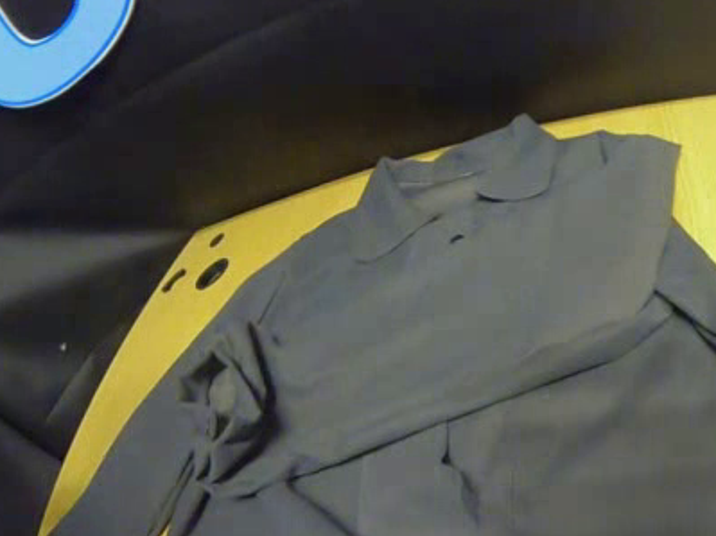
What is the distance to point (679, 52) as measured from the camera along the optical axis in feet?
1.499

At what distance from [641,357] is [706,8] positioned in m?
0.371

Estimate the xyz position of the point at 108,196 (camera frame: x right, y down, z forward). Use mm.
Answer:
(-380, -132, 796)

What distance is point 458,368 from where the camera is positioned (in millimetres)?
364

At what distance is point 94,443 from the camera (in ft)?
2.002

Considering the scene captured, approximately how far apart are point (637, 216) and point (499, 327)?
0.138 metres

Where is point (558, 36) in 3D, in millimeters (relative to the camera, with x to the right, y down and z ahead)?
(161, -250, 475)

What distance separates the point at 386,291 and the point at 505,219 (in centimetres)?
12.2

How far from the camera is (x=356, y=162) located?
693mm

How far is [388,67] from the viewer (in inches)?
21.45

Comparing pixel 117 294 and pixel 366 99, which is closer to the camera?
pixel 366 99

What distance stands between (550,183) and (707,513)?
362 millimetres

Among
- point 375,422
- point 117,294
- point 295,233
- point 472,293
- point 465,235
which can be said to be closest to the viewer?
point 375,422

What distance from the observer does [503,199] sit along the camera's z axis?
50.9 centimetres

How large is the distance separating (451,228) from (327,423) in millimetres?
230

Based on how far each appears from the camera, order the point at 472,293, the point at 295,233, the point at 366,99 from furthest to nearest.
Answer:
the point at 295,233 > the point at 366,99 > the point at 472,293

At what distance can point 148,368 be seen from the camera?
66.0cm

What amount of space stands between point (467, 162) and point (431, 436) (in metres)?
0.353

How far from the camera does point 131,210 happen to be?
827 millimetres

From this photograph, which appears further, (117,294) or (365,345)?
(117,294)

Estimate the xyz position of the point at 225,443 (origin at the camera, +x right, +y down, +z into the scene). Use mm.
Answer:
(-101, 132, 387)

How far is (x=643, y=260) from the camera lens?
0.339m

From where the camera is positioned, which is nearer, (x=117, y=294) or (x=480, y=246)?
(x=480, y=246)
